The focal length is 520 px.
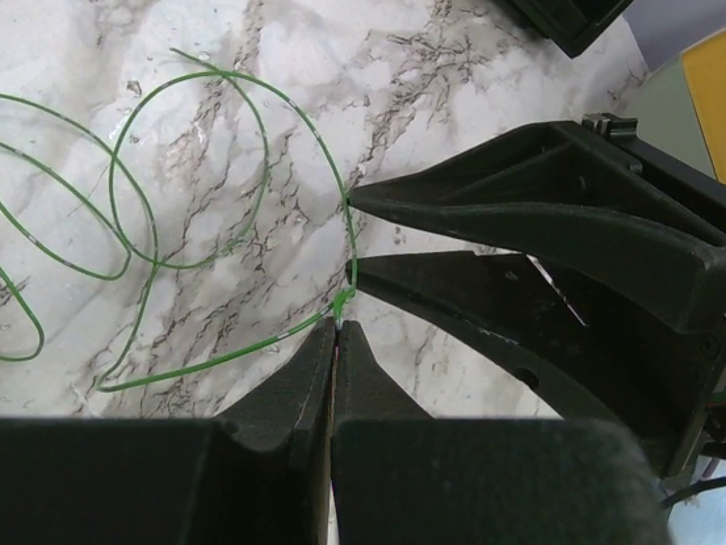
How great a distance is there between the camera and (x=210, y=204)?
0.863 ft

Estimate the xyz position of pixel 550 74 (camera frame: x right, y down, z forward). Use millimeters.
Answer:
(160, -169, 435)

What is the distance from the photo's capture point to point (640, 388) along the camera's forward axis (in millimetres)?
155

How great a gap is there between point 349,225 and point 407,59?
0.415 ft

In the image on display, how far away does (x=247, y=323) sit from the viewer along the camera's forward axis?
270mm

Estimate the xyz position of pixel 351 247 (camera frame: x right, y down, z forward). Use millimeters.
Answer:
(-7, -15, 309)

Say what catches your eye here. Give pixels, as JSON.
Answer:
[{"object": "thin green cable", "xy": [147, 214]}]

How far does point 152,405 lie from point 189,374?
0.02 meters

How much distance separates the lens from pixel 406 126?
340 millimetres

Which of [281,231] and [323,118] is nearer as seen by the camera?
[281,231]

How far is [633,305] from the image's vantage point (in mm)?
156

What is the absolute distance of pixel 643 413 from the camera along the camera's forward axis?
0.15 m

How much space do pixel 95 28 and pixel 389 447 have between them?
0.893 feet

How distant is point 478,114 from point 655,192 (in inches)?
10.38

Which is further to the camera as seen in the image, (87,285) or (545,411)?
(545,411)

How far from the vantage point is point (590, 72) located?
0.47m

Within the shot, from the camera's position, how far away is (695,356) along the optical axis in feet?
0.43

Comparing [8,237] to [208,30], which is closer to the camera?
[8,237]
